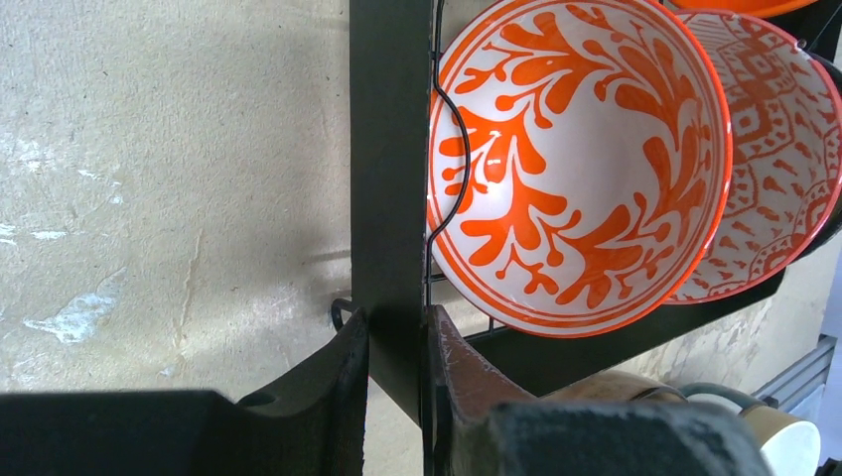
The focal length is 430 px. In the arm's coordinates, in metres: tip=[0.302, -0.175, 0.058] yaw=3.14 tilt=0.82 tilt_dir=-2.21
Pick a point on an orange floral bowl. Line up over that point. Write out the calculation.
Orange floral bowl: at (580, 83)
Where the gripper would land: (349, 279)
Gap right in the image ≈ 0.074 m
Gap up in the image ≈ 0.082 m
Image right, in the arm's axes = (cos(yaw), sin(yaw)) = (cos(3.14), sin(3.14)) = (-1.000, 0.002)
Image up, in the arm's axes = (-sin(yaw), cos(yaw)) = (-0.002, -1.000)
Move = gap right · image right + gap up · image up = 0.074 · (-1.000, 0.002) + 0.082 · (-0.002, -1.000) = (-0.074, -0.082) m
Goal = tip + move = (0.302, -0.175) + (-0.074, -0.082) = (0.228, -0.257) m
Length of the move = √((-0.074)² + (-0.082)²) = 0.110 m
Lined up before the move (within 0.02 m)? 0.110 ≥ 0.02, so no
